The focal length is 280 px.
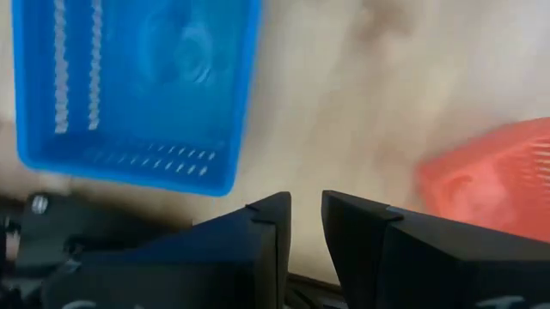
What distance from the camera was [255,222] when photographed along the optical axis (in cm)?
6.8

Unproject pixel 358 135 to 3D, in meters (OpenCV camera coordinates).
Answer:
(0.071, -0.020, 0.242)

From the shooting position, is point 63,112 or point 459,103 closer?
point 63,112

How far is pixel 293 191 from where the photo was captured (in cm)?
24.9

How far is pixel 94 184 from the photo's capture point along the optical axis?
0.233 meters

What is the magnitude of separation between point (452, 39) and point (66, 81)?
11.70 inches

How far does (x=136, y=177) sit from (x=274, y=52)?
0.451ft

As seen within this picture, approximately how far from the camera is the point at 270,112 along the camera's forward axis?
230mm

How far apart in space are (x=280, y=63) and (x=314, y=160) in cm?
8.7

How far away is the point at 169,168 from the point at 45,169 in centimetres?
7.4

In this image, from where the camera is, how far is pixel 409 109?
0.790ft

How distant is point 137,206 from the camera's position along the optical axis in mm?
239

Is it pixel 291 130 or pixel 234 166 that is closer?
pixel 234 166

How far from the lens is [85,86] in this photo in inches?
8.00

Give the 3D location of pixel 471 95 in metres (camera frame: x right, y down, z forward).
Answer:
(0.171, -0.055, 0.243)

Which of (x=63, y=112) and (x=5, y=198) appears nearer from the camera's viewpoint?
(x=63, y=112)

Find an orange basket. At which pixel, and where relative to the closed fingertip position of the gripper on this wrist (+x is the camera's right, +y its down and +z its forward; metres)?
(498, 181), offset (0.183, 0.002, 0.131)

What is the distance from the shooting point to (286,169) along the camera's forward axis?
0.244 metres
